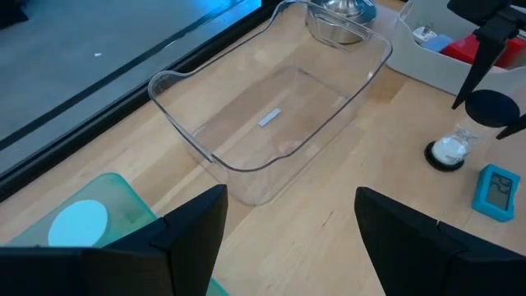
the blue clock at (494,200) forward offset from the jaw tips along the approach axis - 6.7 in.
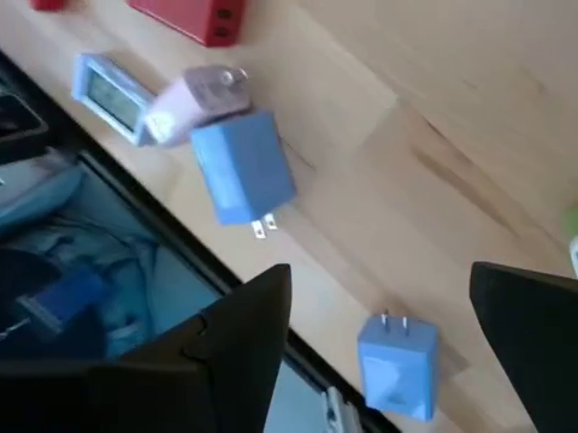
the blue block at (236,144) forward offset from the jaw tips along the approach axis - 4.2 in.
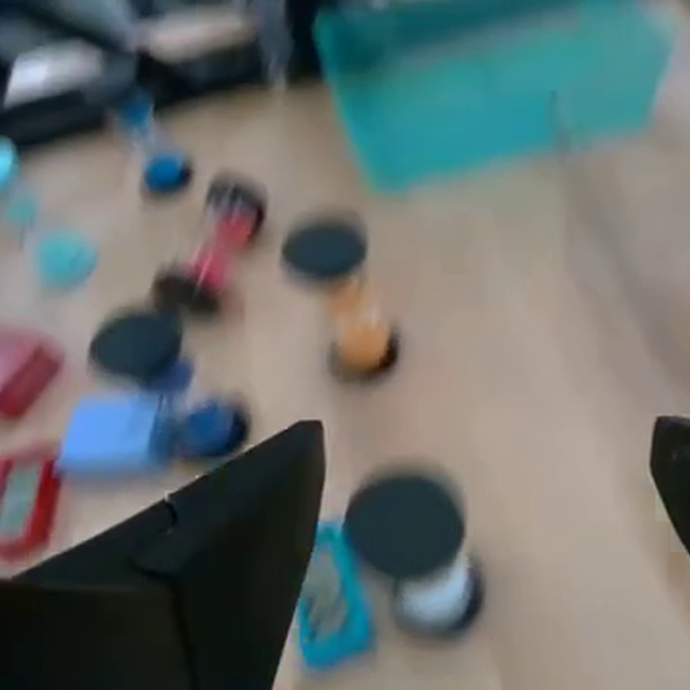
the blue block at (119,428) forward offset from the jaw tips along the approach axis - 8.9 in.
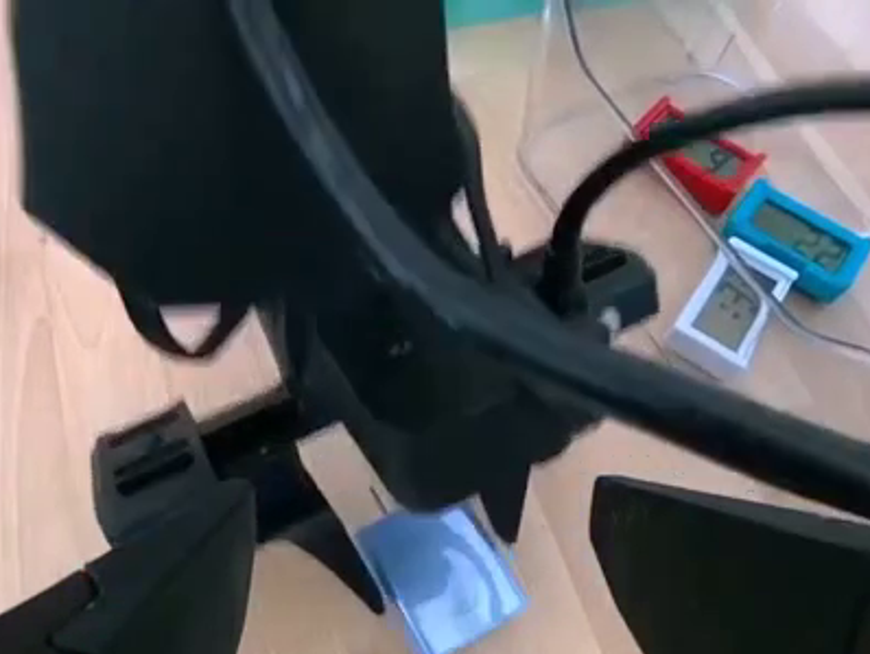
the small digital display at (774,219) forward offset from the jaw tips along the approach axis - 10.3 in.
